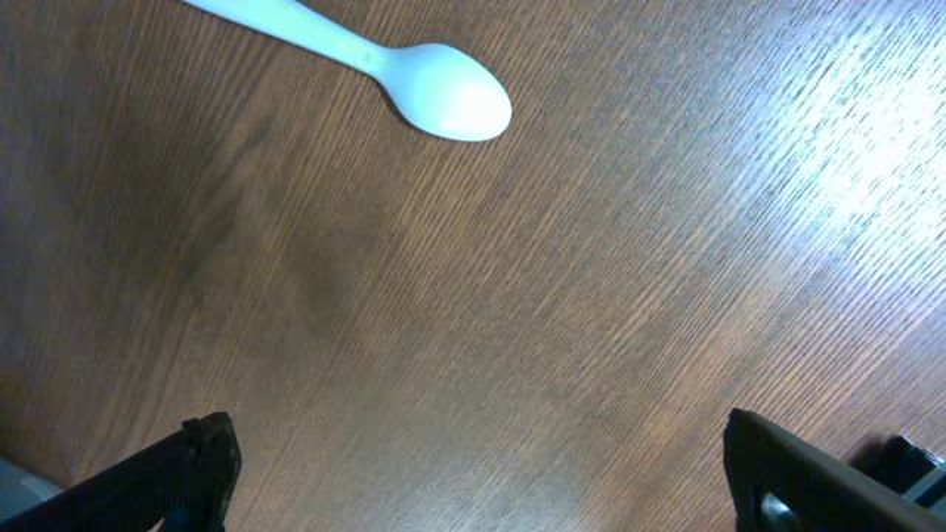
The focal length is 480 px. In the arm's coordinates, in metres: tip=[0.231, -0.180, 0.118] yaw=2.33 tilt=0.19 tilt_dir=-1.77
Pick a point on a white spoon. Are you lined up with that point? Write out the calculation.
White spoon: pixel (448, 95)
Where the gripper would land: (501, 266)
Gap right in the image ≈ -0.022 m
Gap up in the image ≈ 0.072 m
Image right, in the arm's axes = (cos(yaw), sin(yaw)) = (cos(2.33), sin(2.33)) = (-0.688, 0.725)
Image up, in the arm's axes = (-sin(yaw), cos(yaw)) = (-0.725, -0.688)
Move = gap right × image right + gap up × image up = -0.022 × (-0.688, 0.725) + 0.072 × (-0.725, -0.688) = (-0.037, -0.065) m
Target = tip + move = (0.231, -0.180) + (-0.037, -0.065) = (0.194, -0.245) m
Distance to move = √((-0.037)² + (-0.065)²) = 0.075 m
Lined up (within 0.02 m)? 0.075 ≥ 0.02, so no
